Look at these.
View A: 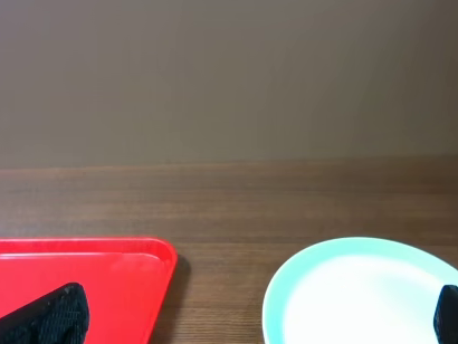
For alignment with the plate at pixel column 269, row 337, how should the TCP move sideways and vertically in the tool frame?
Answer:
right 0.6 cm, then down 16.2 cm
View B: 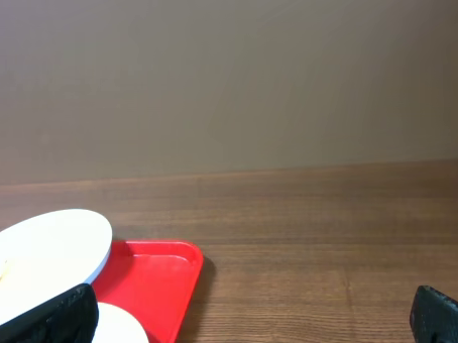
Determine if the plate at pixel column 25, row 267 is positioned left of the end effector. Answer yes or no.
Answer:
yes
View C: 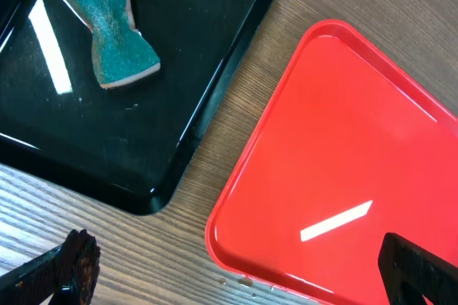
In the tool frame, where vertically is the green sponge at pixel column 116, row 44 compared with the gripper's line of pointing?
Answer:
up 4.9 cm
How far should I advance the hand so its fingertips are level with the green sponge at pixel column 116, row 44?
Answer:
16.7 cm
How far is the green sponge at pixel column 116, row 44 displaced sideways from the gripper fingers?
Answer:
left 9.7 cm
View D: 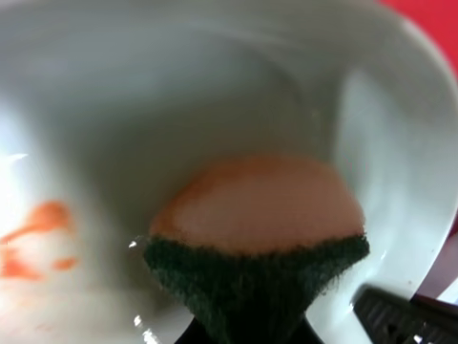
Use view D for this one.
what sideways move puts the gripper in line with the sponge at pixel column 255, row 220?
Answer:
right 0.2 cm
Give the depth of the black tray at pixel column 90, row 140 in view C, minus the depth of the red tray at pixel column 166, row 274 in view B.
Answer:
-12.4 cm
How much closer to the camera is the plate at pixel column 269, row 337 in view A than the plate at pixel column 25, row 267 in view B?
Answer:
12.3 cm
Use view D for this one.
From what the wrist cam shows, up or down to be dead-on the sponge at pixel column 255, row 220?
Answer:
up
